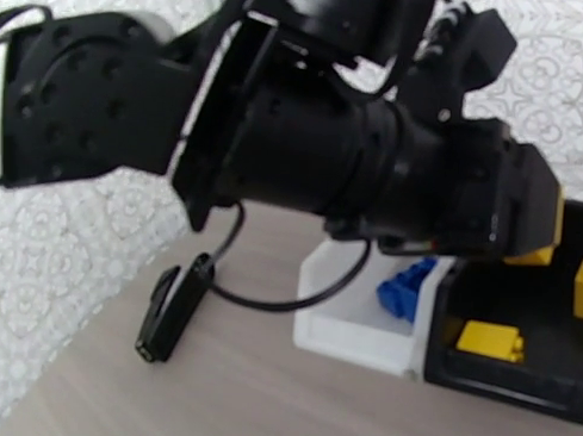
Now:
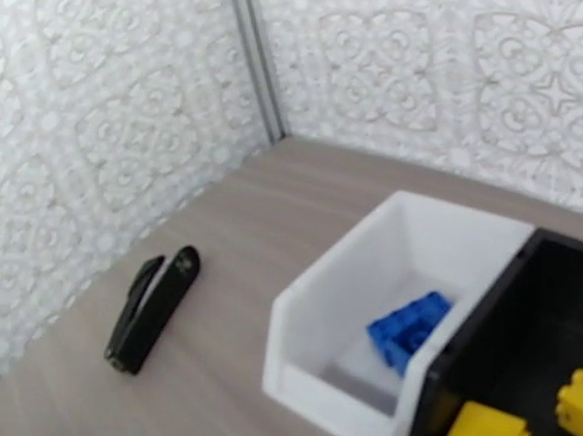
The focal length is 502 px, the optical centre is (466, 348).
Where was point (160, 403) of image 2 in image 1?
[193, 378]
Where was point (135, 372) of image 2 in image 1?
[165, 359]
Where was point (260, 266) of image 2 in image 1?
[271, 264]
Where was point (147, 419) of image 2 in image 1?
[181, 393]
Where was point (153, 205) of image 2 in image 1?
[157, 233]
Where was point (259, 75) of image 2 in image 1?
hidden
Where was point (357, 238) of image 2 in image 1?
hidden
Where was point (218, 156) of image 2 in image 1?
hidden
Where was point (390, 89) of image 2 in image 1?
hidden
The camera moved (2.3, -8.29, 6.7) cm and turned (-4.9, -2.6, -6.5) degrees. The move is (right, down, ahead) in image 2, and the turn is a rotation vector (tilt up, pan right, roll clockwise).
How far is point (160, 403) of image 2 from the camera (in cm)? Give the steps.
Match in image 1: (193, 378)
Lens distortion: too large to triangulate
Depth ≈ 36.3 cm
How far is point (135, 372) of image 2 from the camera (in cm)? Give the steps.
Match in image 1: (165, 359)
Lens distortion: too large to triangulate
Depth ≈ 38.3 cm
